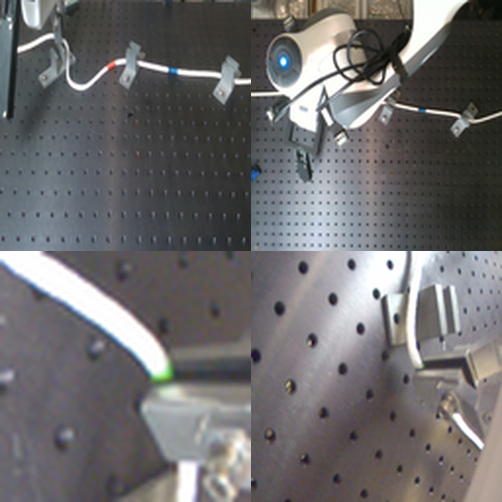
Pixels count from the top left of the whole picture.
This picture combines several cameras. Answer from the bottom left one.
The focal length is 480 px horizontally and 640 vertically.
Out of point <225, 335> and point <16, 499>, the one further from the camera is point <225, 335>.
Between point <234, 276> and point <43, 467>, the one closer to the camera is point <43, 467>.
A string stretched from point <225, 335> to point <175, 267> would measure 3.8 centimetres.
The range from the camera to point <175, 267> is 18.2 centimetres.
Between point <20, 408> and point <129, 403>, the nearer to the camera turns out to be point <20, 408>.
